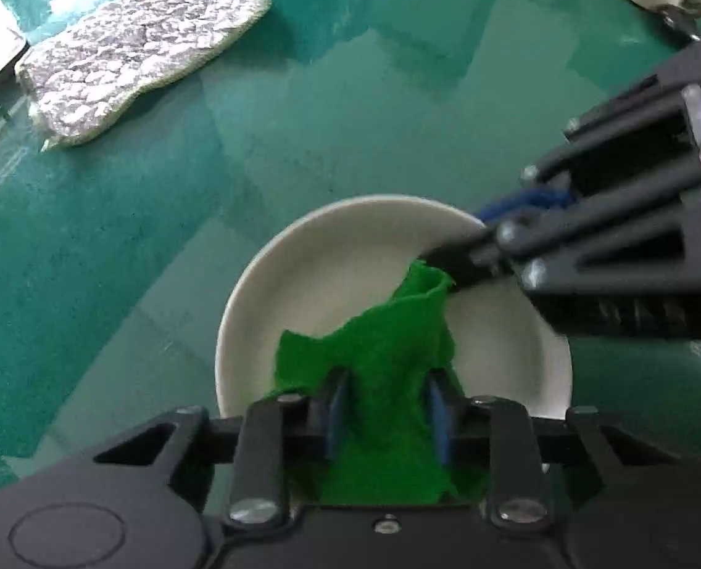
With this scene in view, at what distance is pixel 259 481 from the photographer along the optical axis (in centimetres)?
7.0

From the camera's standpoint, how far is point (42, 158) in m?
0.211

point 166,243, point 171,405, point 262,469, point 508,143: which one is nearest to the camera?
point 262,469

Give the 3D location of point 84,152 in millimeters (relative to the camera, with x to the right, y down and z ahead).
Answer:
(-148, -70, 214)

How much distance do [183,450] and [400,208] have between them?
4.24 inches

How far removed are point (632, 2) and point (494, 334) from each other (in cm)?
37.8

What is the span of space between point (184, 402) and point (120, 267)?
0.070 metres

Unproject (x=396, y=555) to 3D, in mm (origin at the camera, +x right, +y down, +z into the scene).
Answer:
(5, 36, 52)

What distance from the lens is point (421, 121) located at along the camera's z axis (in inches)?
9.16

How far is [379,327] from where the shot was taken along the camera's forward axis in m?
0.136

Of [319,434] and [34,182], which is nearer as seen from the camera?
[319,434]

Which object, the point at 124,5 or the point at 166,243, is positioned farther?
the point at 124,5

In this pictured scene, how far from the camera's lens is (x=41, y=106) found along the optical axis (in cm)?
20.9

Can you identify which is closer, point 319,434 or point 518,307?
point 319,434

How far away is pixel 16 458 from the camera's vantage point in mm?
163

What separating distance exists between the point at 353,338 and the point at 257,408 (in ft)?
0.152

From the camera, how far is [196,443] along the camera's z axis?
90 mm

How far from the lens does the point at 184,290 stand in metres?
0.196

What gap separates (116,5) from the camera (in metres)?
0.236

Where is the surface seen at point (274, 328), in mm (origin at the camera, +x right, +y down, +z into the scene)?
(-25, 15, 150)

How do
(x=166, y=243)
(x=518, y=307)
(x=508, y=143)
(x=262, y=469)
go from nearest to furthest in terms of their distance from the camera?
(x=262, y=469), (x=518, y=307), (x=166, y=243), (x=508, y=143)

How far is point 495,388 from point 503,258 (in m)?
0.054

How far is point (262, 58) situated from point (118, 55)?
92 mm
